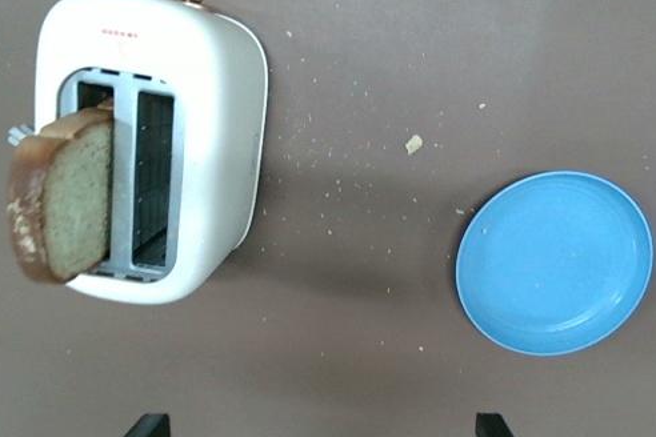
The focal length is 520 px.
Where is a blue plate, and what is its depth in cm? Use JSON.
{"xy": [552, 264], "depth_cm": 53.7}
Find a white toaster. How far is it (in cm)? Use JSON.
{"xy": [214, 104], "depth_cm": 34.9}
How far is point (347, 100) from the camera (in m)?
0.50
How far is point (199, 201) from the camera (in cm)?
36.3
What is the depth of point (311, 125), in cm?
50.5
